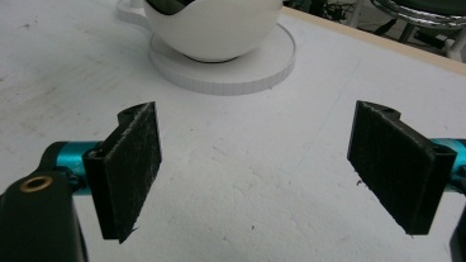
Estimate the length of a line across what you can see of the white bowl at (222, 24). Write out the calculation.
Actual size ≈ 11.3 cm
Opposite edges: (158, 34), (278, 16)
Size in the image = sqrt((278 - 158)^2 + (34 - 16)^2) = 121 px
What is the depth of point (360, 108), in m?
0.112
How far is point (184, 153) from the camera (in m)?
0.216
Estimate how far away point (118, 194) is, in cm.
7.8
